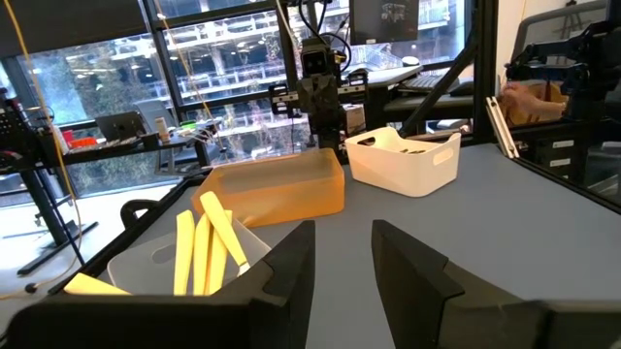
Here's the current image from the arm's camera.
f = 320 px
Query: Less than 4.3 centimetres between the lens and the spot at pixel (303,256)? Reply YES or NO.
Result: NO.
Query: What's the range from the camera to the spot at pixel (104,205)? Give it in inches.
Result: 126 inches.
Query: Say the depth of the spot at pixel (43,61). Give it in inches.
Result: 126 inches.
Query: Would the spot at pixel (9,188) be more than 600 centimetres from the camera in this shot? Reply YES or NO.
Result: NO.
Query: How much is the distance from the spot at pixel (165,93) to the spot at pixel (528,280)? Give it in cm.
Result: 368 centimetres.
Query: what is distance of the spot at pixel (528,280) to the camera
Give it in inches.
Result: 13 inches.
